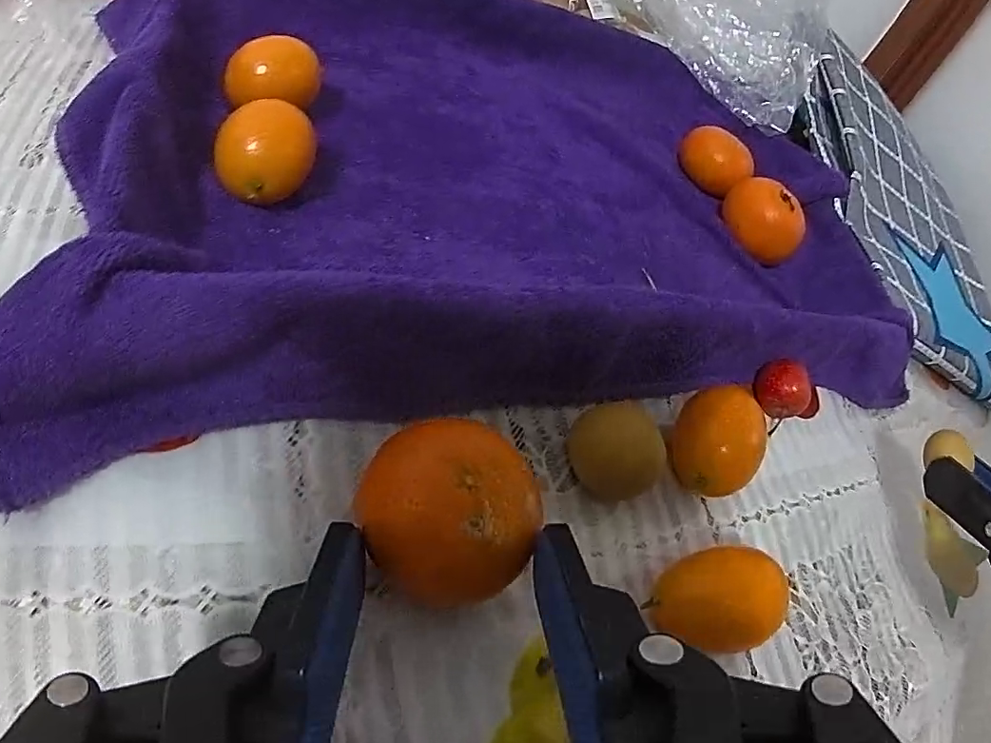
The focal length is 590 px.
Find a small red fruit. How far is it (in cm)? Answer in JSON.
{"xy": [782, 386], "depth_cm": 19.8}
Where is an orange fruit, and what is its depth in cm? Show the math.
Location: (449, 502)
Edges: (387, 440), (511, 581)
Size in the image = sqrt((511 - 387)^2 + (581 - 440)^2) = 188 px
Physical size: about 3.9 cm
Depth = focal length * physical size / size in the image = 590 * 3.9 / 188 = 12.2 cm
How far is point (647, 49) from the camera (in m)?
0.286
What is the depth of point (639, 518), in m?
0.165
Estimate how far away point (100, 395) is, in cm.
10.9
